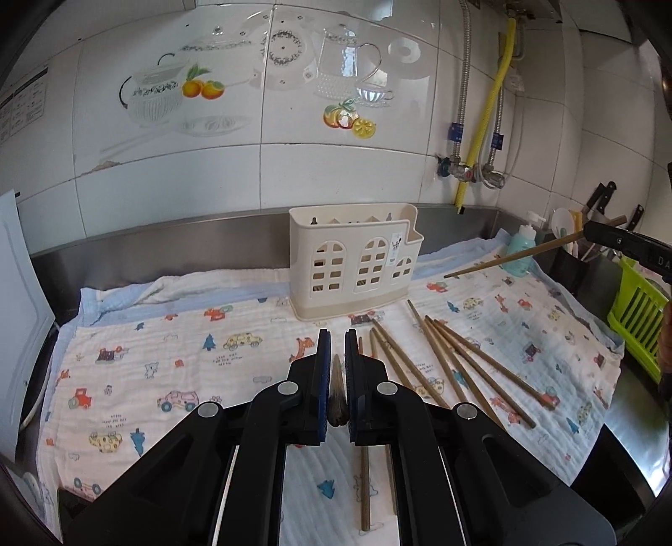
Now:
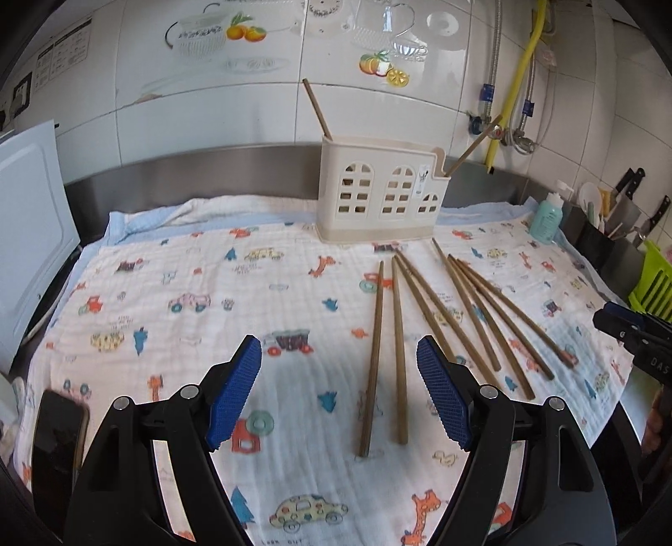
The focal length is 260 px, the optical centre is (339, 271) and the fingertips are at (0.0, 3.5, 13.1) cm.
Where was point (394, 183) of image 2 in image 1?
[367, 256]
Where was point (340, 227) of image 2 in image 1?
[316, 304]
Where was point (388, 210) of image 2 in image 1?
[362, 283]
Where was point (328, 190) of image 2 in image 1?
[300, 269]
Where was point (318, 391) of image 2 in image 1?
[317, 480]
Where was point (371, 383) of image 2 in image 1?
[364, 468]
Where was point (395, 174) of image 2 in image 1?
[368, 248]
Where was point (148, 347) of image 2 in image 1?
[147, 448]
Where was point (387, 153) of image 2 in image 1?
[358, 228]
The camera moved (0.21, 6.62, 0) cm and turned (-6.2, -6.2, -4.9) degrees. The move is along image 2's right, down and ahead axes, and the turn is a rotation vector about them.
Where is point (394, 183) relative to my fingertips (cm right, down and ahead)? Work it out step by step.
Same point in image 1: (367, 256)
Lens distortion: too large to triangulate
Depth by eye ≈ 32.4 cm
Right of the camera ≈ 7.3 cm
Down from the camera ≈ -11.7 cm
From the fingertips = (right, down, depth) - fingertips = (7.3, -11.7, 32.4) - (0.0, 3.5, 13.1) = (7.3, -15.2, 19.3) cm
If I closed now, would that point be between the fingertips? no
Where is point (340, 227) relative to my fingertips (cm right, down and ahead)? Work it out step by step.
Same point in image 1: (316, 304)
Lens distortion: small
Corrected for the turn = (316, 304) rotated by (6.2, 6.2, 4.9) degrees = (343, 275)
Shift in y = 275 - 227 = 48 px
Pixels from centre = 275 - 271 = 4 px
Depth = (focal length · move down - pixels from centre · move ahead) / shift = (260 · 6.62 - 4 · 0) / 48 = (1721.2 - 0) / 48 = 1721.2 / 48 = 35.9 cm
Right of the camera ≈ 0.2 cm
Down from the camera ≈ -6.2 cm
From the fingertips = (right, down, depth) - fingertips = (0.2, -6.2, 35.9) - (0.0, 3.5, 13.1) = (0.2, -9.7, 22.8) cm
If I closed now, would that point be between the fingertips? no
